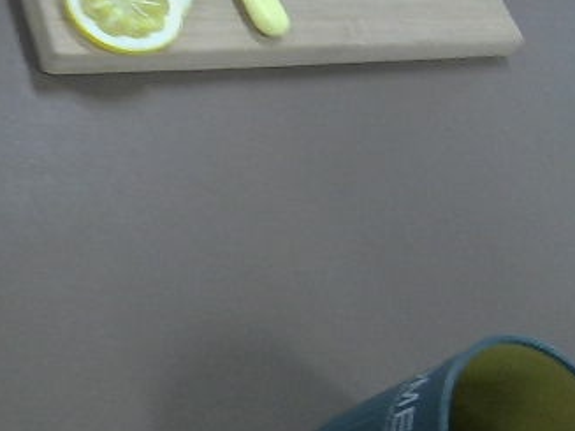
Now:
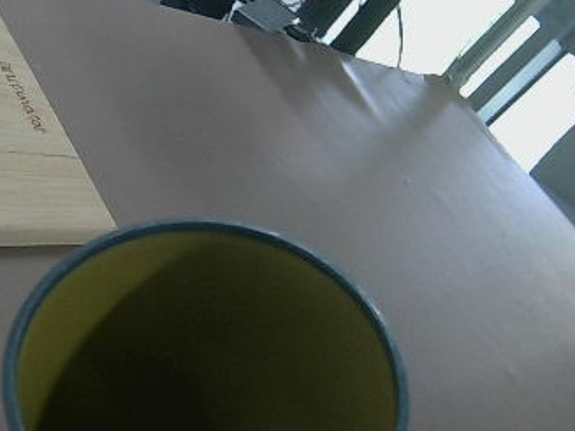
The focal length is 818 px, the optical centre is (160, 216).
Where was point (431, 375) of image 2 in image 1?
out of view
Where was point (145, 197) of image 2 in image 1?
[539, 5]
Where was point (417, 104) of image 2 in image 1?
out of view
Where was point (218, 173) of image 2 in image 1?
out of view
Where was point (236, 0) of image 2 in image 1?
out of view
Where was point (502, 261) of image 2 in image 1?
out of view
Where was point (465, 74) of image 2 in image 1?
out of view
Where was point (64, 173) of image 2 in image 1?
out of view
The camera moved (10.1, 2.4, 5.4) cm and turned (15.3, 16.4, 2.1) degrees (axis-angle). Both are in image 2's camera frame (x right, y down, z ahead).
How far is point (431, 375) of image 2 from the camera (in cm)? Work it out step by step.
Same point in image 1: out of view, so can't triangulate
Depth ~ 68.5 cm
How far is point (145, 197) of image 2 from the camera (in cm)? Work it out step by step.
Same point in image 1: (539, 5)
Lens distortion: small
Without the rotation = (539, 5) rotated by (-15.3, -16.4, -2.1) degrees = (270, 229)
Parallax in x = 270 - 145 = 125 px
Pixels from centre = 270 - 160 = 110 px
Depth = (focal length * move right - pixels from centre * move ahead) / parallax = (818 * 10.1 - 110 * 5.4) / 125 = (8261.8 - 594) / 125 = 7667.8 / 125 = 61.3 cm
